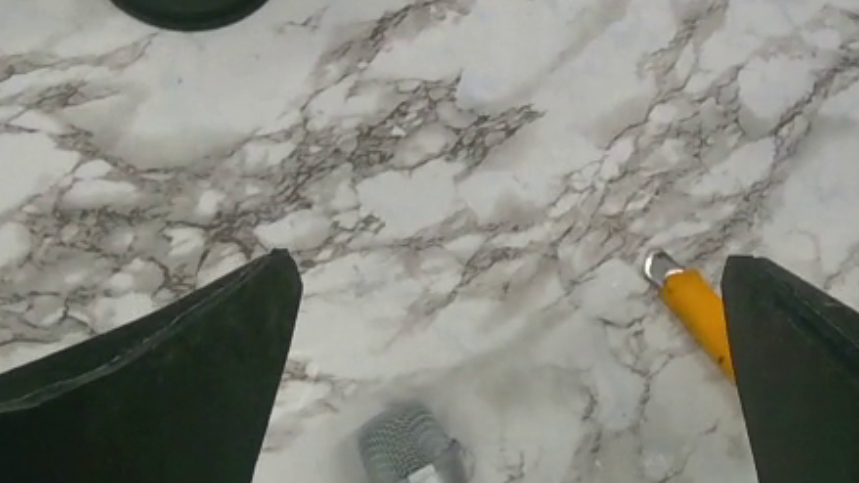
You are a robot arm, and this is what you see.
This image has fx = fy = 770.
<question>Quick one, camera's view: which side of the microphone is farther from the gripper, right or left?</question>
<answer>left</answer>
<question>Swiping the microphone away from the gripper: left or right, from the camera's view?</question>
<answer>left</answer>
